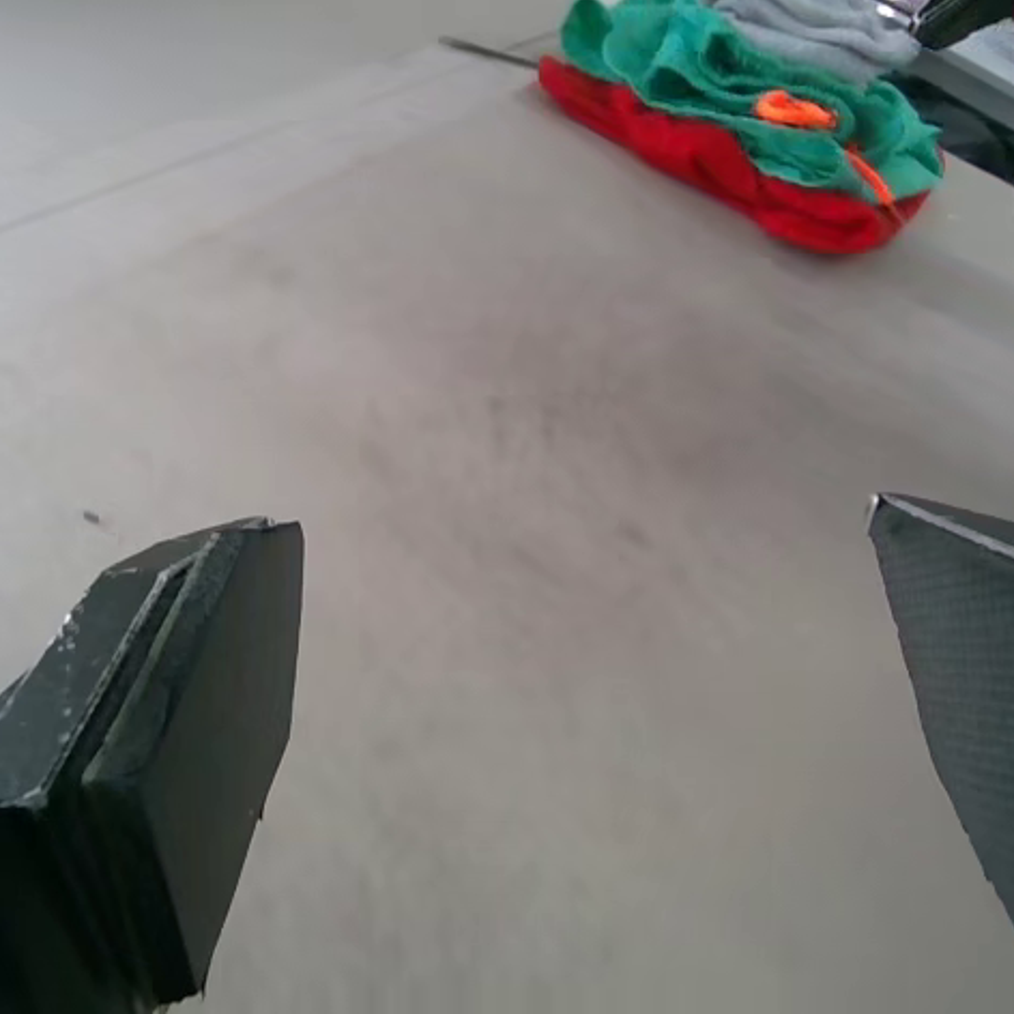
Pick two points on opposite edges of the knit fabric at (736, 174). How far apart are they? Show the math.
True size ≈ 16.7 cm
Edges: (565, 112), (894, 232)
Size in pixels = √((894 - 565)² + (232 - 112)²) = 350 px
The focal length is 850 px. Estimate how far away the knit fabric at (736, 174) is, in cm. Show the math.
Depth = focal length × true size / size in pixels = 850 × 16.7 / 350 = 40.6 cm
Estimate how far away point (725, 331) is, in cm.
32.4
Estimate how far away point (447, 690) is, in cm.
17.5
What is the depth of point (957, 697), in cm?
8.2
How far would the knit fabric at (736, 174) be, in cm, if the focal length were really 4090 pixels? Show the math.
Depth = focal length × true size / size in pixels = 4090 × 16.7 / 350 = 195.2 cm
